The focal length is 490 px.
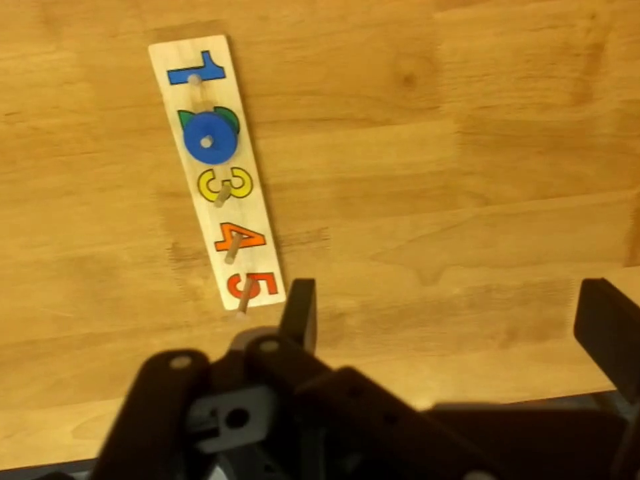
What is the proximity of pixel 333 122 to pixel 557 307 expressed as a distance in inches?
10.54

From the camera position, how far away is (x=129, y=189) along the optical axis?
396 millimetres

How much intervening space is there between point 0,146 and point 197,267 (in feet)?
0.543

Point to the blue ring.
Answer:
[221, 147]

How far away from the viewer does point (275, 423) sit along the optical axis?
0.116 metres

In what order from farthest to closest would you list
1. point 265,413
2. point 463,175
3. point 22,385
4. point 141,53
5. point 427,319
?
1. point 22,385
2. point 427,319
3. point 463,175
4. point 141,53
5. point 265,413

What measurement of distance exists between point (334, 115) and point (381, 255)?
4.92 inches

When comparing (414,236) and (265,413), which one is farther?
(414,236)

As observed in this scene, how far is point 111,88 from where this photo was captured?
0.365 meters

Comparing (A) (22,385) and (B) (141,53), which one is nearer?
(B) (141,53)

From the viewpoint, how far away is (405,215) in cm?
40.2

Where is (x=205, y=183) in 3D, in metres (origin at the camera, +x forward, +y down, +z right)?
(0.389, -0.044, -0.088)

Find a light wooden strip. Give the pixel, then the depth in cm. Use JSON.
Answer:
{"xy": [248, 213], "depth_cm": 39.9}

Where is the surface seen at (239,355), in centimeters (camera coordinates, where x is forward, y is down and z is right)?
(11.9, 2.8, -1.9)

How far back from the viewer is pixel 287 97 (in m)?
0.365

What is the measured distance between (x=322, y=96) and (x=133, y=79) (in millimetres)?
134

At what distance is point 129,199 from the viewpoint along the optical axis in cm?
39.9

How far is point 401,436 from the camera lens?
0.078 meters

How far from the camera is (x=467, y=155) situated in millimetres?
381
